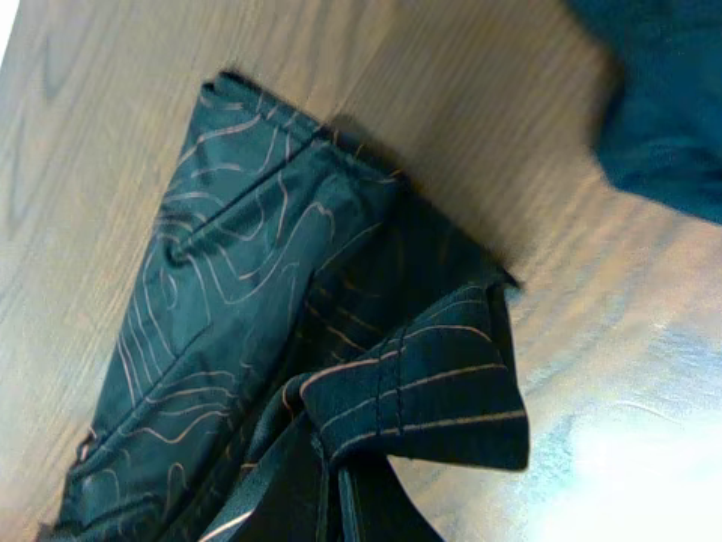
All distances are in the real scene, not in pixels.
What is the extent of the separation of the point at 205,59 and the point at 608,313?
27.0 centimetres

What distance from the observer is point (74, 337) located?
0.40 metres

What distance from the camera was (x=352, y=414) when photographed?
0.08 meters

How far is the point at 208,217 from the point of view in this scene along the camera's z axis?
30.9cm

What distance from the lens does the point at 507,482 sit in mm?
231

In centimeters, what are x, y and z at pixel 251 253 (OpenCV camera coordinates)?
(-6.7, -1.0, 29.3)

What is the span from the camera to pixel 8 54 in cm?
42.0

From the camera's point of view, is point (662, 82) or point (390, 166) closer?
point (662, 82)

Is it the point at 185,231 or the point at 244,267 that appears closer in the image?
the point at 244,267

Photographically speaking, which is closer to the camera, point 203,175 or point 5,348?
point 203,175

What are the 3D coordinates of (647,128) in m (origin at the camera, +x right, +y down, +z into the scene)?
(0.105, -0.053, 0.185)

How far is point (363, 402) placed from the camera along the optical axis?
0.09m

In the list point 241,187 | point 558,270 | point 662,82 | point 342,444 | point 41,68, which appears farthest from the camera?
point 41,68

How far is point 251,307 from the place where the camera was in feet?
0.97

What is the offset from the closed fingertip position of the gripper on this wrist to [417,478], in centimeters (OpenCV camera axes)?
(3.5, 7.2, 15.8)

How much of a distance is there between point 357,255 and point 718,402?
0.530ft

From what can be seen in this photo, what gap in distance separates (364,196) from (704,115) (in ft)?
0.46

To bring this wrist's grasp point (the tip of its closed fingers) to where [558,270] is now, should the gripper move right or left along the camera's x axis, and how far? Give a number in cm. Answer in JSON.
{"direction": "right", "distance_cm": 9.0}

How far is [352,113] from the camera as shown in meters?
0.26

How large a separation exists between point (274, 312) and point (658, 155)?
19.9 centimetres

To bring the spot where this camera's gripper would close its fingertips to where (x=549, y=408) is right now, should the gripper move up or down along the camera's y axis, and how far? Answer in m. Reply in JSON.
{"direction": "down", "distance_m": 0.026}

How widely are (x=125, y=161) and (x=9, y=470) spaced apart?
362 millimetres

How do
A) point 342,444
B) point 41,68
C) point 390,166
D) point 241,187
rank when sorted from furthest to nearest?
point 41,68, point 241,187, point 390,166, point 342,444

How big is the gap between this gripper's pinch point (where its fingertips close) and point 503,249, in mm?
153

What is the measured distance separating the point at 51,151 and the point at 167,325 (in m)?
0.20

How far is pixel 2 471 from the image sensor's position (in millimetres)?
484

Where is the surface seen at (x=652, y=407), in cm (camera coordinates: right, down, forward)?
(11.6, 5.4, 20.1)
